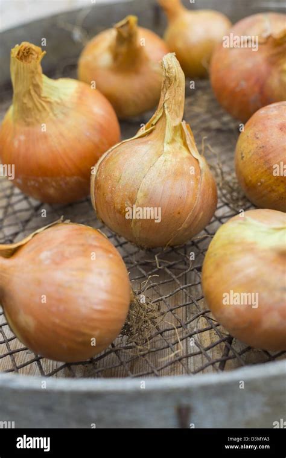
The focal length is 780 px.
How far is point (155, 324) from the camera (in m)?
0.454
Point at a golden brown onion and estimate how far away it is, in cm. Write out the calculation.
Location: (156, 177)
Endpoints: (143, 245), (176, 59)
Size in the image = sqrt((176 - 143)^2 + (245 - 59)^2) = 189 px
Real size ≈ 11.2 cm
Distance from the camera = focal length * real size / size in the image = 780 * 11.2 / 189 = 46.2 cm
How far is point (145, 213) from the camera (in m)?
0.458
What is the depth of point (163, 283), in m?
0.478
